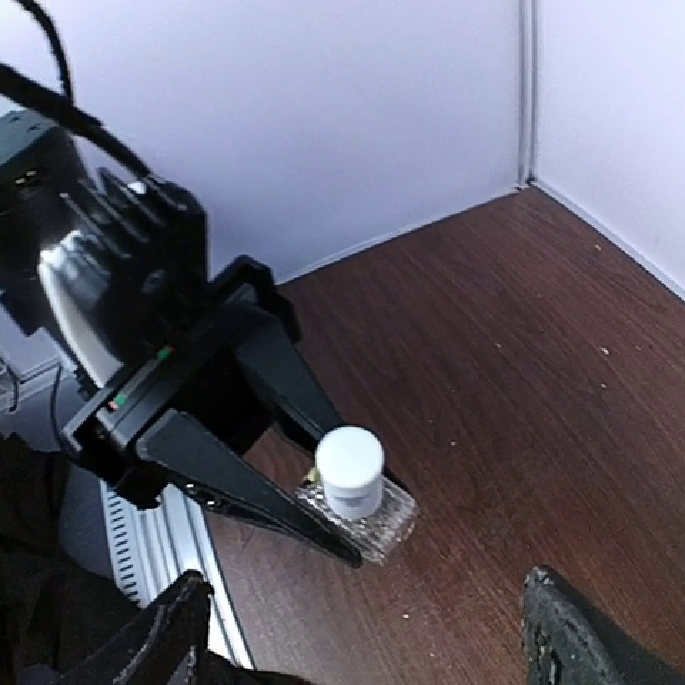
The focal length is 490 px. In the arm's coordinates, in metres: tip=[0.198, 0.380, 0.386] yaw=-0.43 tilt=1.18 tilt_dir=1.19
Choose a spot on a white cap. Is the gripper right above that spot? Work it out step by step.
White cap: pixel (350, 453)
Going straight down, the gripper lands at: (428, 680)
Gap right in the picture: about -0.003 m
Gap up in the picture: about 0.033 m
Picture right, in the arm's axes = (cos(yaw), sin(yaw)) = (cos(-0.43), sin(-0.43)) = (0.909, -0.417)
Picture up, in the arm's axes = (-sin(yaw), cos(yaw)) = (0.417, 0.909)
Move = gap right * picture right + gap up * picture up = -0.003 * (0.909, -0.417) + 0.033 * (0.417, 0.909) = (0.011, 0.031) m
Target = tip + move = (0.198, 0.380) + (0.011, 0.031) = (0.209, 0.411) m
Distance to move = sqrt(0.011^2 + 0.031^2) = 0.033 m
Lined up (within 0.02 m)? 0.033 >= 0.02, so no
